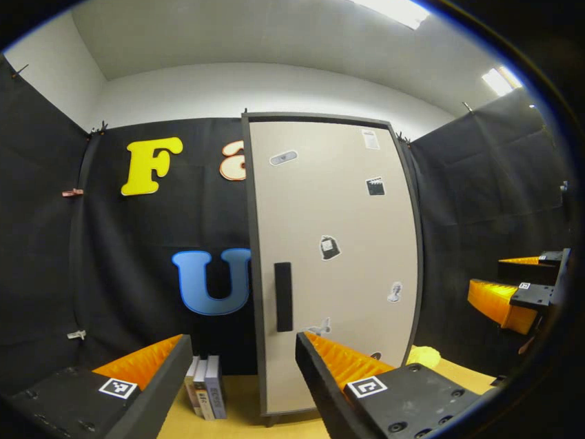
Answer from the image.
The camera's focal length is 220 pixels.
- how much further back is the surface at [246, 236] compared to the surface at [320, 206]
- 0.435 m
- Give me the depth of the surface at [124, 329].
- 0.616 m
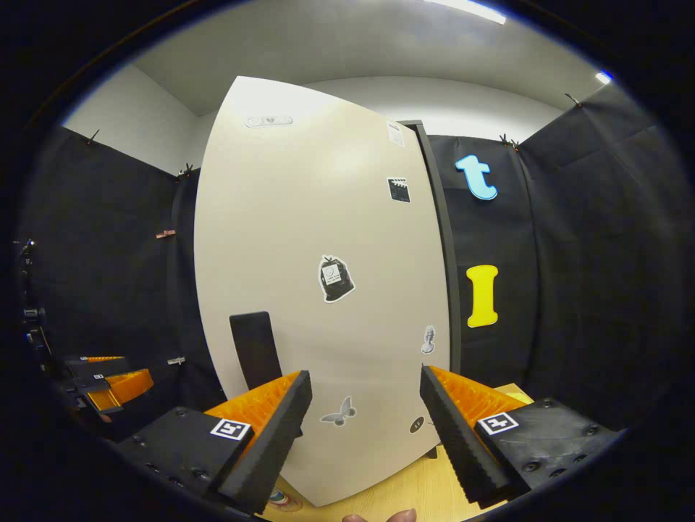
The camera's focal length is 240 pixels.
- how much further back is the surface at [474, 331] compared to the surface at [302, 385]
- 0.758 m
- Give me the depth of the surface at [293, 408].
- 0.099 m
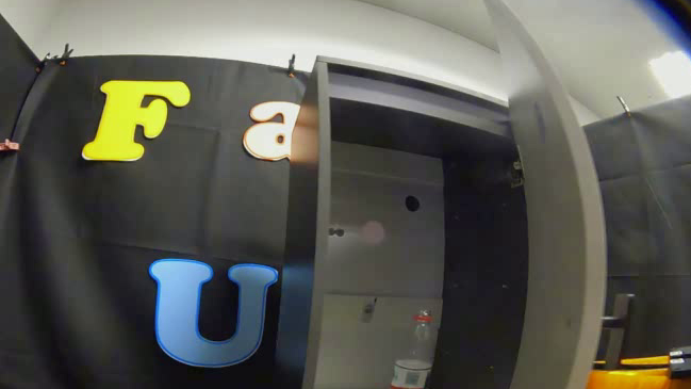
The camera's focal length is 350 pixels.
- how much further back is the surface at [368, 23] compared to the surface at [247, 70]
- 0.291 m
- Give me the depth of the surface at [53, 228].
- 0.617 m
